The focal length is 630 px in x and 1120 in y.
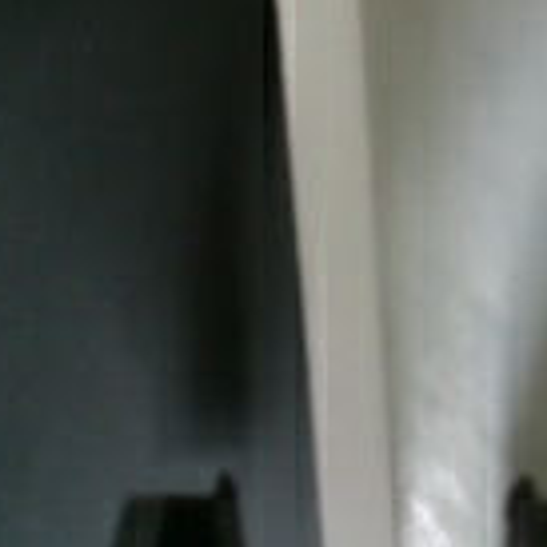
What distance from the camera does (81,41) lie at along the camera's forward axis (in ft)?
0.292

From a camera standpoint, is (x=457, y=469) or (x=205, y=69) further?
(x=457, y=469)

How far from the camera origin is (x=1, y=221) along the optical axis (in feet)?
0.312

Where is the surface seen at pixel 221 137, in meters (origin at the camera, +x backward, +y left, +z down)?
(-0.097, 0.008, -0.012)

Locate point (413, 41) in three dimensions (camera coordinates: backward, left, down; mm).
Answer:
(-96, -22, -20)

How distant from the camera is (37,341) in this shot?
0.098 meters

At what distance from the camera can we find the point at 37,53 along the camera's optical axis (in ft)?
0.295

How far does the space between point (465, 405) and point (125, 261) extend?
5.8 cm

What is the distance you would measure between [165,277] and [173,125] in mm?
13

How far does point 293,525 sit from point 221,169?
0.039 m

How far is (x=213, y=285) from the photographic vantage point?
0.348ft

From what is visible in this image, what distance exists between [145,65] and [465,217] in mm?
52

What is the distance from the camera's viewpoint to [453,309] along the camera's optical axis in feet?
0.343

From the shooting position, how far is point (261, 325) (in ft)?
0.353

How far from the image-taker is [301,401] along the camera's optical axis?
11.0 centimetres

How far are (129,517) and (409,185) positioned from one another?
0.054 metres

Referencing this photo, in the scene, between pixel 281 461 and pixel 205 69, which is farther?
pixel 281 461

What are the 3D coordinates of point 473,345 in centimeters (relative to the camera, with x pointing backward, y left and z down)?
(-10.5, -3.4, 0.7)

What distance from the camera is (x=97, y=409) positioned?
10.0 centimetres

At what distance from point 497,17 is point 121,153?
0.054 metres
